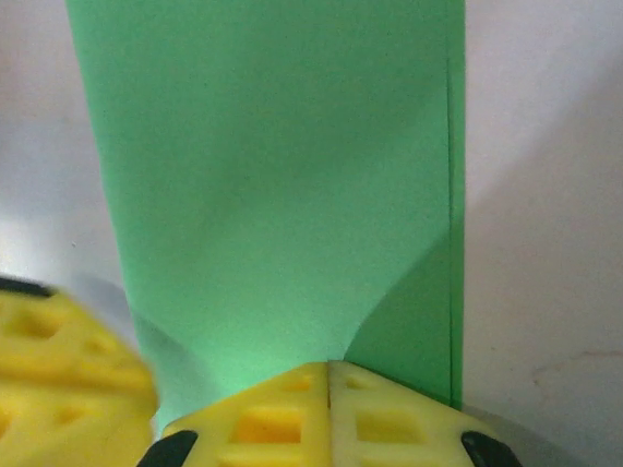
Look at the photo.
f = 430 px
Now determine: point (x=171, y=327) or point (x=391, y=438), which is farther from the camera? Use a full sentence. In this photo, of point (x=171, y=327) and point (x=391, y=438), the more distant one is point (x=171, y=327).
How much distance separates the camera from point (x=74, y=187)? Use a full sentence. From where the picture was taken, point (x=74, y=187) is about 14.1 cm away.
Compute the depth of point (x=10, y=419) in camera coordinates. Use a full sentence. The camera sees point (x=10, y=419) at a depth of 8.1 cm.
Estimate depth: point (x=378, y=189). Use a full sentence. Measured from the camera, point (x=378, y=189) is 7.6 cm away.
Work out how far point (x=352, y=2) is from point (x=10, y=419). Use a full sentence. The vector from point (x=352, y=2) to point (x=10, y=419) has a length of 9.7 cm.
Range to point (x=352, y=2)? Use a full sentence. The range from the camera to point (x=352, y=2) is 7.0 cm.
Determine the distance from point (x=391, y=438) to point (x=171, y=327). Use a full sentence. The real-world distance between point (x=391, y=438) and point (x=171, y=327) is approximately 7.8 cm.
